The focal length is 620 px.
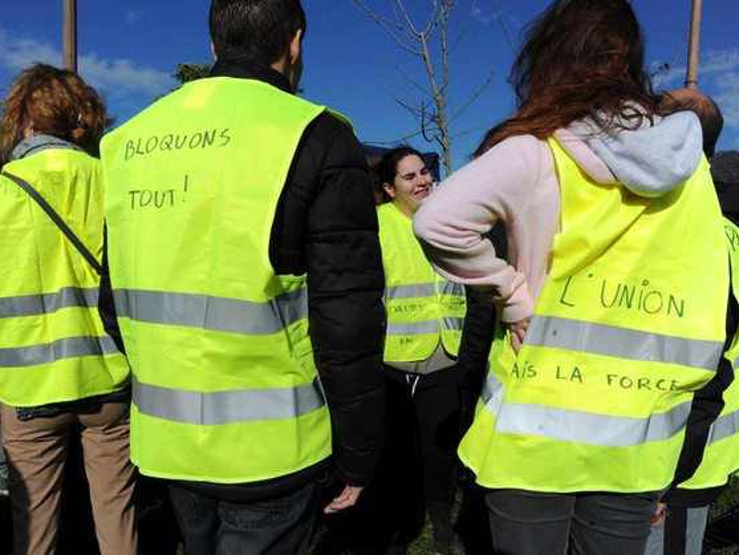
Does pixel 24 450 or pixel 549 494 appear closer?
pixel 549 494

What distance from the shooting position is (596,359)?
4.70 ft

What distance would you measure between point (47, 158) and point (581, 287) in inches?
78.2

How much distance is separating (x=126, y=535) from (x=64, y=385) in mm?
722

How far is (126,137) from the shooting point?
1634 millimetres

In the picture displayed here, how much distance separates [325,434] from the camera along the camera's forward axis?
1.62 metres

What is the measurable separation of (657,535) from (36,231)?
236 cm

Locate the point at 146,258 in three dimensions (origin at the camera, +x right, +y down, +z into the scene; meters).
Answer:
(-0.55, -0.05, 1.56)

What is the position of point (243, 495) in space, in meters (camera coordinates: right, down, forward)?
(-0.31, 0.54, 1.54)

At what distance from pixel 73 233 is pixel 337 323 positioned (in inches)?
54.0

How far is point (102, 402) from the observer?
2.43 metres

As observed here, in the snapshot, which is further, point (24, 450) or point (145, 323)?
point (24, 450)

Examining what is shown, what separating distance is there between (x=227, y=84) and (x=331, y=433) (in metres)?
0.93

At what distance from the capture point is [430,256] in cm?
154

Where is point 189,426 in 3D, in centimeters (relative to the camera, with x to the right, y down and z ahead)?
(-44, 37, 155)

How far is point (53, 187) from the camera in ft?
7.67

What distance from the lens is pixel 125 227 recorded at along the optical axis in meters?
1.62

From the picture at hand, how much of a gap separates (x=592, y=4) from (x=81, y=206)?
1.91 metres

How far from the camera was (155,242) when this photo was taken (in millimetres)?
1534

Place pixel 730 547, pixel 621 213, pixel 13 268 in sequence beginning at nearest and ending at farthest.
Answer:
pixel 621 213
pixel 13 268
pixel 730 547

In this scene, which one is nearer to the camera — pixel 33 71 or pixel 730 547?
pixel 33 71

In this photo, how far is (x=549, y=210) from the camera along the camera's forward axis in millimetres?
1429

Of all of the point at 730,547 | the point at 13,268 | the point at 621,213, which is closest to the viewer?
the point at 621,213
